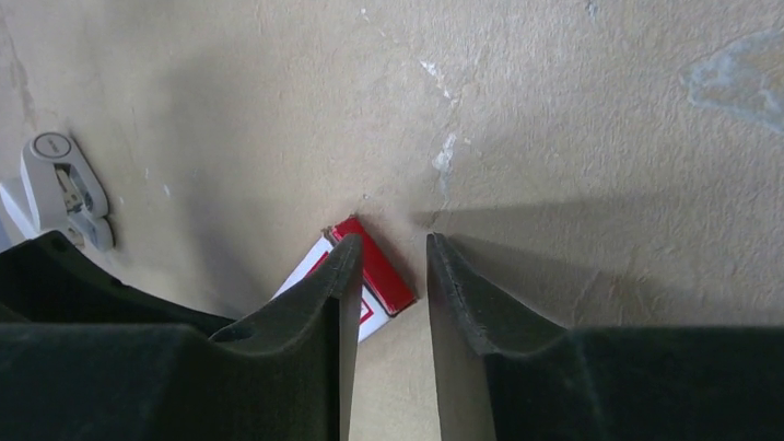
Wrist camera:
> How far should the end effector advance along its axis to be level with the white stapler, in inches? No need to be exact.
~4 inches
> The white stapler: left or right of the hand?
Left
